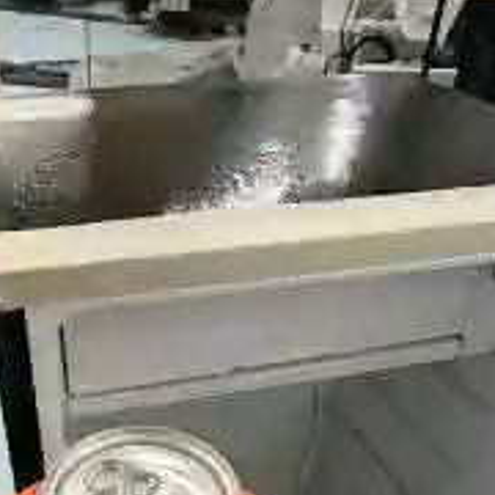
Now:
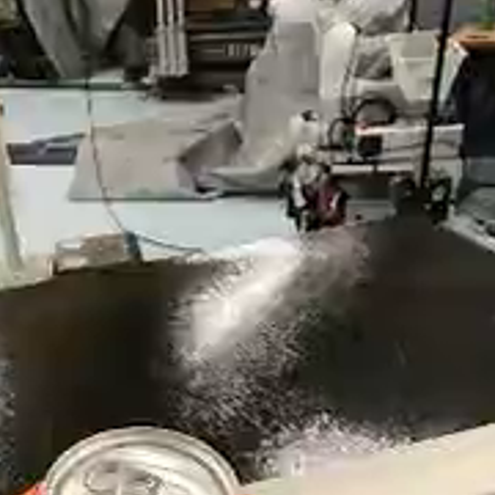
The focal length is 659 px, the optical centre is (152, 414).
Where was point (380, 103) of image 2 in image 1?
[380, 41]
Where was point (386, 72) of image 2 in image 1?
[388, 15]
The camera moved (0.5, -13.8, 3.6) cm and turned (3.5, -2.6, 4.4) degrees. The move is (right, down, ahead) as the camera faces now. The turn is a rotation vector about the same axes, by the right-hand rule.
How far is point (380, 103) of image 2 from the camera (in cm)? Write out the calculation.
In image 1: (380, 41)
Lens distortion: small
Without the rotation = (380, 41) rotated by (-3.5, 2.6, -4.4) degrees = (378, 70)
Disparity in y = 70 - 103 = -33 px
Pixels from centre = 70 - 414 = -344 px
Depth = (focal length × move down - pixels from centre × move ahead) / disparity = (659 × (-13.8) - (-344) × 3.6) / (-33) = (-9094.2 - (-1238.4)) / (-33) = -7855.8 / (-33) = 238.1 cm
